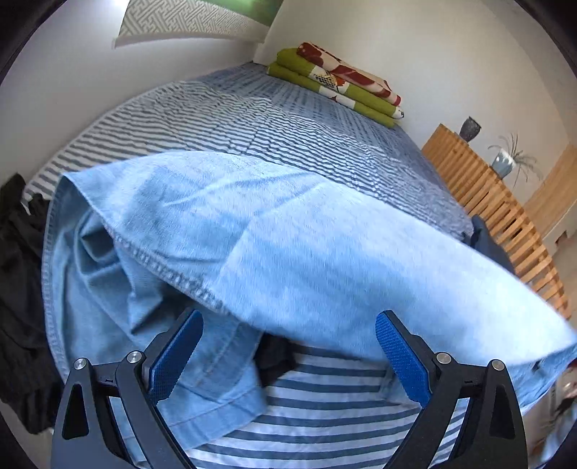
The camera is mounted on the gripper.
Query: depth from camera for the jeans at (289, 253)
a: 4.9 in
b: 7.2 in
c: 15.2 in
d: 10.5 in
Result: a
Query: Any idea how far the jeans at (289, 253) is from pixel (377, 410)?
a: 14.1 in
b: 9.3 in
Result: b
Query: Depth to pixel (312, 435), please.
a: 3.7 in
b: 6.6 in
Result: b
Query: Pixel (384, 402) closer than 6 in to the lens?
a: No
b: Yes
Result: a
